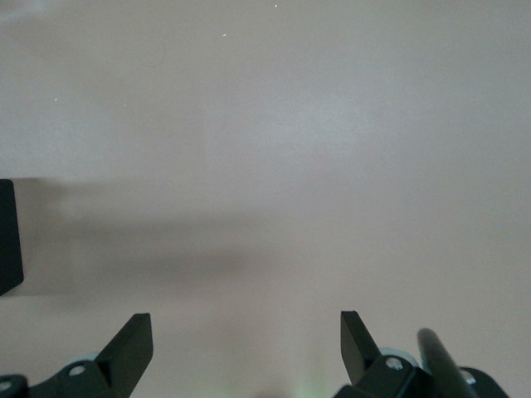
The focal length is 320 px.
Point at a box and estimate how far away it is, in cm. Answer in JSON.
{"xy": [7, 235], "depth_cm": 62.2}
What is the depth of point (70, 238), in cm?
67.1
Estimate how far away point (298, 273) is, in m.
0.68
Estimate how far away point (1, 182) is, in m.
0.62
